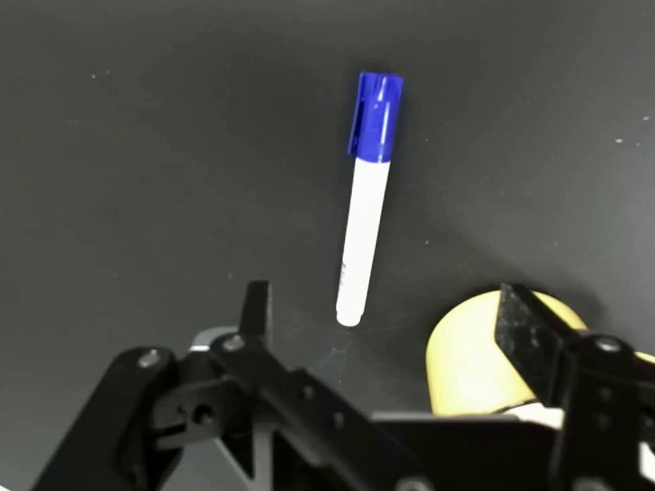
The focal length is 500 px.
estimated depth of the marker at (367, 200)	0.241 m
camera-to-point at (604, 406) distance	0.094 m
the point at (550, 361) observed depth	0.135 m
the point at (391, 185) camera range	0.248 m
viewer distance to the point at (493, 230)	0.257 m
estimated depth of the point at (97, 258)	0.279 m
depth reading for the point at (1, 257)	0.282 m
